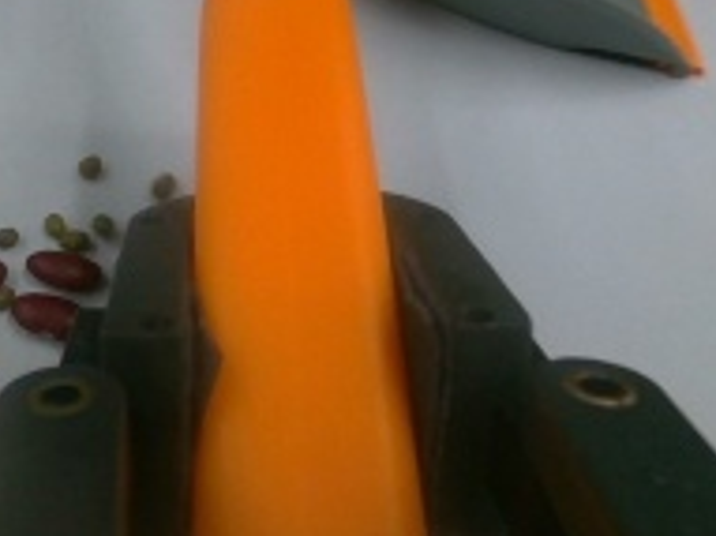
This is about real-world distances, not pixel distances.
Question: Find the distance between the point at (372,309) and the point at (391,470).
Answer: distance from the point at (372,309) to the point at (391,470) is roughly 1.6 cm

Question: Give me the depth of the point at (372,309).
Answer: The camera sees the point at (372,309) at a depth of 8.4 cm.

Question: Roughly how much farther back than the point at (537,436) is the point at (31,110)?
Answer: Behind the point at (537,436), at a greater camera distance, sits the point at (31,110), by 9.9 cm.

